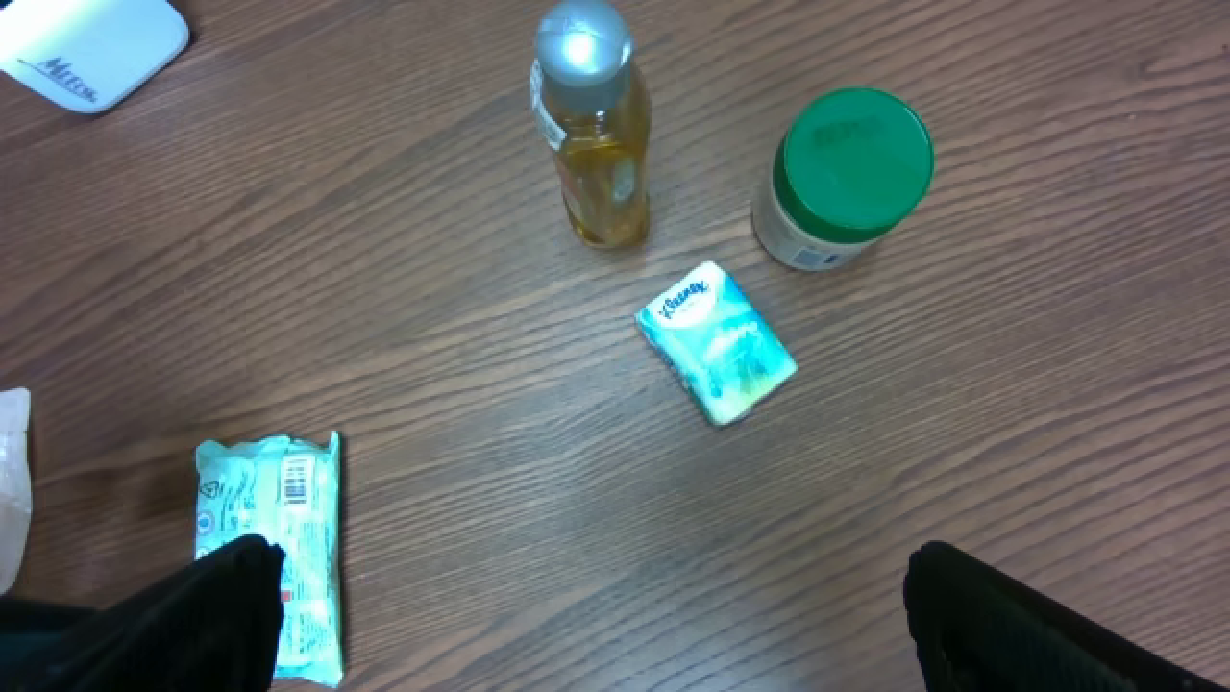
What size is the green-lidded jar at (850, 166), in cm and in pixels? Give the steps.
Actual size: about 9.3 cm
Edges: (767, 250), (910, 108)
Apparent size = sqrt((910 - 767)^2 + (250 - 108)^2) = 202 px
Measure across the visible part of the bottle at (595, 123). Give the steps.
Actual size: about 4.3 cm
Edges: (537, 123), (648, 123)
Apparent size = 648 - 537 = 111 px
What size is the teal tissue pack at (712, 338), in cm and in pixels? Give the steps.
Actual size: about 7.3 cm
Edges: (672, 287), (760, 399)
Apparent size = sqrt((760 - 672)^2 + (399 - 287)^2) = 142 px
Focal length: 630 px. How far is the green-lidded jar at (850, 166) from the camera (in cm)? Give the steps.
Depth = focal length * actual size / apparent size = 630 * 9.3 / 202 = 29.0 cm
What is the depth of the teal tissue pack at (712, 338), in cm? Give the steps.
Depth = focal length * actual size / apparent size = 630 * 7.3 / 142 = 32.4 cm
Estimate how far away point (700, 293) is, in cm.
32.4
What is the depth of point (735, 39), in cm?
36.8
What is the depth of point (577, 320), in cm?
35.4
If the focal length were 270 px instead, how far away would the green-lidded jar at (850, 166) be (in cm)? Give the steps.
Depth = focal length * actual size / apparent size = 270 * 9.3 / 202 = 12.4 cm
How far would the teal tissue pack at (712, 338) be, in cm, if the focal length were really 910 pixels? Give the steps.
Depth = focal length * actual size / apparent size = 910 * 7.3 / 142 = 46.8 cm
